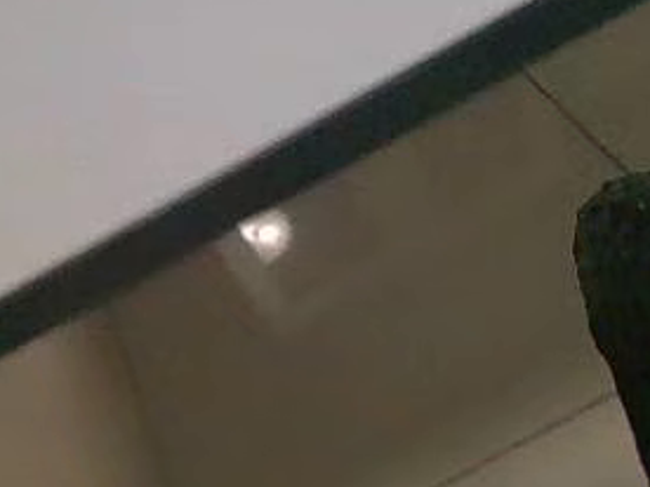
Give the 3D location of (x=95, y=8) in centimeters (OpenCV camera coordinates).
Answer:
(-6.0, -6.1, 24.0)

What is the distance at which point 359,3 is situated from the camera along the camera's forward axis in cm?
20.8

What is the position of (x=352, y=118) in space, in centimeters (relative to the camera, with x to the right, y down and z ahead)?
(0.5, -2.5, 19.4)

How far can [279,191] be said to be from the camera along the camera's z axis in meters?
0.197

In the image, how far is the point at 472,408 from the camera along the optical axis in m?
0.924

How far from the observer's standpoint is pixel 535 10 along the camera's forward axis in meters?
0.193

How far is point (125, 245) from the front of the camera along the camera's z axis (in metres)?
0.193

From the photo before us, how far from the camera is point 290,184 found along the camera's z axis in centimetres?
19.7

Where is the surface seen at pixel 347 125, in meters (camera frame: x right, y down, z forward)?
(0.004, -0.024, 0.194)

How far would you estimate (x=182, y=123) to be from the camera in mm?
204

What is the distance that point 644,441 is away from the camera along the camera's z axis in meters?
0.095

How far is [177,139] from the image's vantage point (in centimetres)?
20.2

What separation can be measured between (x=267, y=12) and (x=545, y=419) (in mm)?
743
